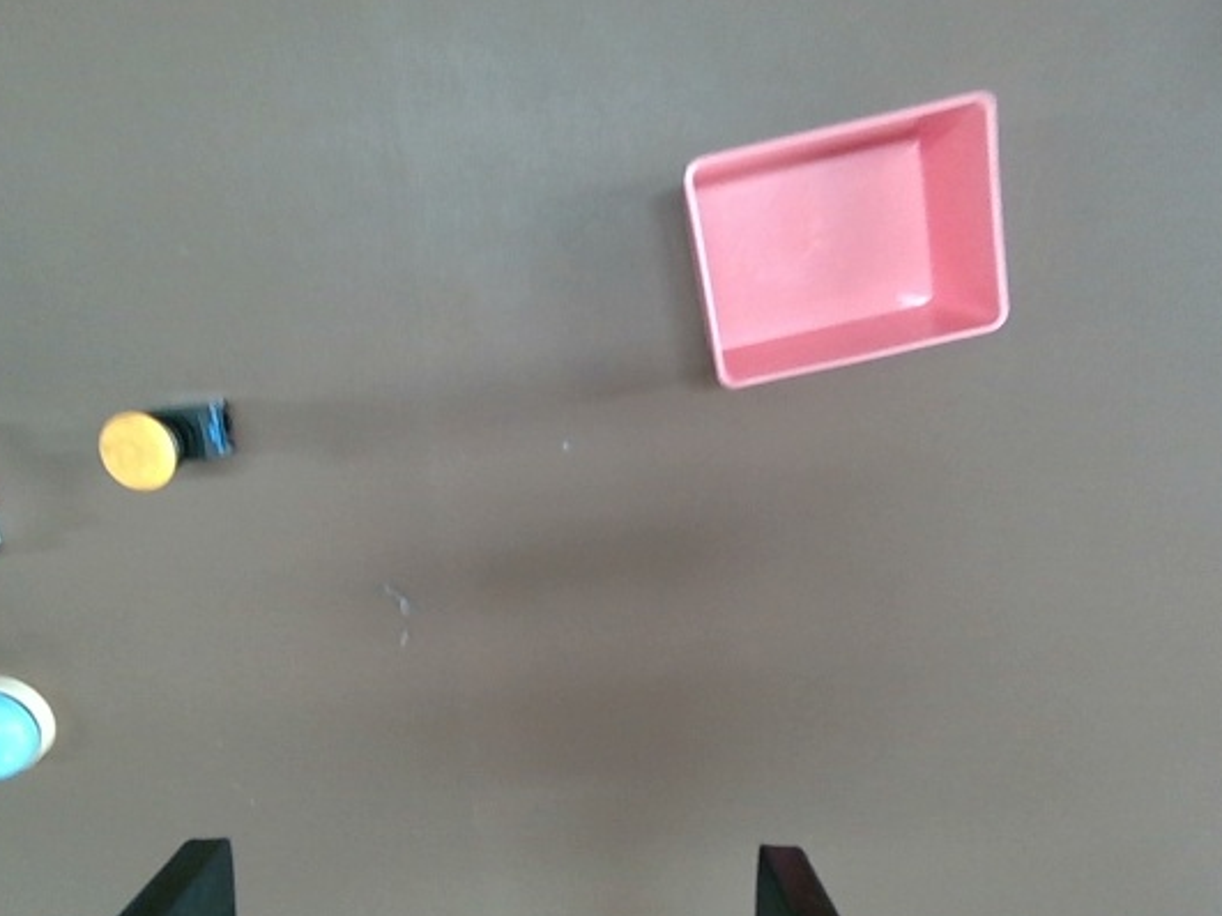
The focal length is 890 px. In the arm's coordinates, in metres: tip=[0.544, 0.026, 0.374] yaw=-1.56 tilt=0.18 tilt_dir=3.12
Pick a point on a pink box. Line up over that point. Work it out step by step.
Pink box: at (850, 238)
Where the gripper would land: (540, 456)
Offset right in the image ≈ 0.171 m
Offset up in the image ≈ 0.121 m
Image right, in the arm's axes = (cos(yaw), sin(yaw)) = (cos(-1.56), sin(-1.56)) = (0.011, -1.000)
Image up, in the arm's axes = (-sin(yaw), cos(yaw)) = (1.000, 0.011)
Move = offset right * image right + offset up * image up = 0.171 * (0.011, -1.000) + 0.121 * (1.000, 0.011) = (0.123, -0.170) m
Target = tip + move = (0.544, 0.026) + (0.123, -0.170) = (0.667, -0.144) m
Distance to move = sqrt(0.123^2 + (-0.170)^2) = 0.210 m
Lined up before the move (within 0.02 m)? 0.210 >= 0.02, so no
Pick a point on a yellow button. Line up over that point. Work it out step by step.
Yellow button: at (150, 445)
Where the gripper would land: (540, 456)
Offset right in the image ≈ -0.194 m
Offset up in the image ≈ 0.023 m
Image right, in the arm's axes = (cos(yaw), sin(yaw)) = (cos(-1.56), sin(-1.56)) = (0.011, -1.000)
Image up, in the arm's axes = (-sin(yaw), cos(yaw)) = (1.000, 0.011)
Move = offset right * image right + offset up * image up = -0.194 * (0.011, -1.000) + 0.023 * (1.000, 0.011) = (0.021, 0.194) m
Target = tip + move = (0.544, 0.026) + (0.021, 0.194) = (0.565, 0.220) m
Distance to move = sqrt(0.021^2 + 0.194^2) = 0.195 m
Lined up before the move (within 0.02 m)? 0.195 >= 0.02, so no
